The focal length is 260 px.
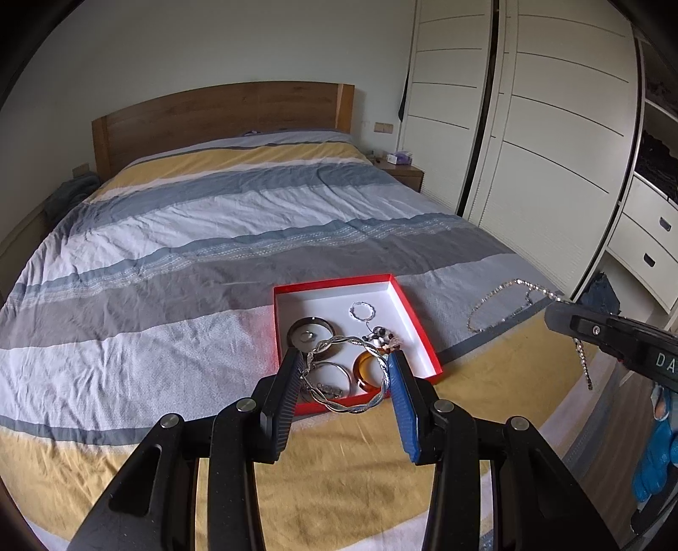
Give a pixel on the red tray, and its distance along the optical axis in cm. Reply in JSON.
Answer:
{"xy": [418, 329], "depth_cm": 37.7}

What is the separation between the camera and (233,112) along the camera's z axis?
1.271 m

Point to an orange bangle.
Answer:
(362,371)

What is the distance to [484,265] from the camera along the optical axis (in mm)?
588

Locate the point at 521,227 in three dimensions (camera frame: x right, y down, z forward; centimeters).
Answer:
(96.8, -33.7, 117.0)

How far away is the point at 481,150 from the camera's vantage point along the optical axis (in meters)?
1.275

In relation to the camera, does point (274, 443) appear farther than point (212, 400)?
No

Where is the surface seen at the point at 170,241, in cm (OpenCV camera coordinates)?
(-44.4, -12.1, 55.2)

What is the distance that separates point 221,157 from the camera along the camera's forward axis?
3.639 feet

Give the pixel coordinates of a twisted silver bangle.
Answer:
(354, 409)

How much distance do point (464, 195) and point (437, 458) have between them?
176.1cm

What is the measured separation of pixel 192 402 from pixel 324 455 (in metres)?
0.180

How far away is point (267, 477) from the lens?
218 millimetres

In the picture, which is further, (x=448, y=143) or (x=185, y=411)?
(x=448, y=143)

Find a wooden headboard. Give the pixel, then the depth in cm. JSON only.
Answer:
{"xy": [220, 115], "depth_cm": 124.2}

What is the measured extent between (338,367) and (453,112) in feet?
5.784

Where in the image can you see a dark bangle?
[309, 329]

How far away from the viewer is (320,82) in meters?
1.360

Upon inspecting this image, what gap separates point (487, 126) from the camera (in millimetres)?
1161

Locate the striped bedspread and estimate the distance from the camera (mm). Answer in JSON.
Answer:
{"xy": [178, 263], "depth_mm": 483}

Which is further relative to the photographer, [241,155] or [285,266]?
[241,155]

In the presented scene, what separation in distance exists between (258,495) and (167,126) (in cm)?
185.0

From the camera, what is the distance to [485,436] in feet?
0.210
